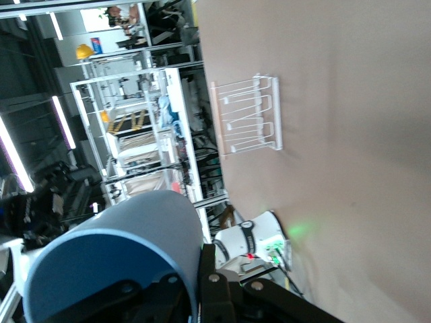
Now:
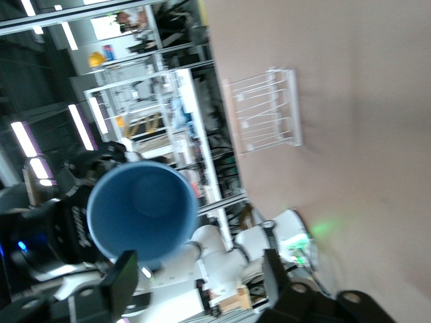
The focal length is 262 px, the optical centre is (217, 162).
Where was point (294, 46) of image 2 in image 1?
[279, 55]
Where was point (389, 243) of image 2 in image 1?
[356, 245]
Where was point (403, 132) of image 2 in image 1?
[371, 142]
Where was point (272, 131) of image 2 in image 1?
[255, 135]
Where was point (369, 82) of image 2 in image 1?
[344, 94]
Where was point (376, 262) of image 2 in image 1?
[344, 262]
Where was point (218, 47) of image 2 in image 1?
[207, 49]
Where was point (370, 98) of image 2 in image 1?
[344, 109]
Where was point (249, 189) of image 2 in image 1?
[231, 190]
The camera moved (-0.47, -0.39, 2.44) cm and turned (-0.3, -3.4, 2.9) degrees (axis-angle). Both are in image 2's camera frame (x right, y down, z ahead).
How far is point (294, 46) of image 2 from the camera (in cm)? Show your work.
Match in image 1: (279, 55)
Lens distortion: small
Corrected for the turn = (279, 55) rotated by (0.3, 3.4, -2.9) degrees = (290, 48)
Disparity in x = 290 - 294 = -4 px, too small to triangulate
Estimated depth ≈ 69.9 cm
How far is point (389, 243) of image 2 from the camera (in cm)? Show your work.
Match in image 1: (356, 245)
Lens distortion: small
Corrected for the turn = (356, 245) rotated by (0.3, 3.4, -2.9) degrees = (381, 239)
Disparity in x = 381 - 389 = -8 px, too small to triangulate
Estimated depth ≈ 57.9 cm
